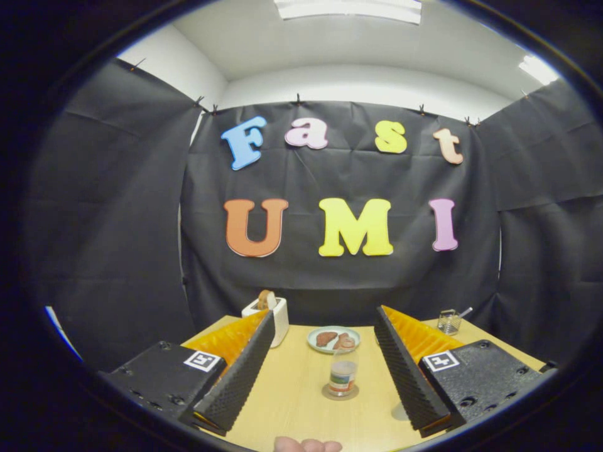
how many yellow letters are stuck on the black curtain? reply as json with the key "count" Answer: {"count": 2}
From this vantage point, how far off is the spot at (x=426, y=117)? (Unit: millimeters) Answer: 1019 mm.
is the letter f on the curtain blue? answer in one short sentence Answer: yes, the f is blue.
Need the closer of the spot at (x=358, y=93) and the plate at (x=330, y=345) to the camera. Answer: The plate at (x=330, y=345).
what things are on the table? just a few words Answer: toaster with bread, plate of food, cup on a coaster, small container
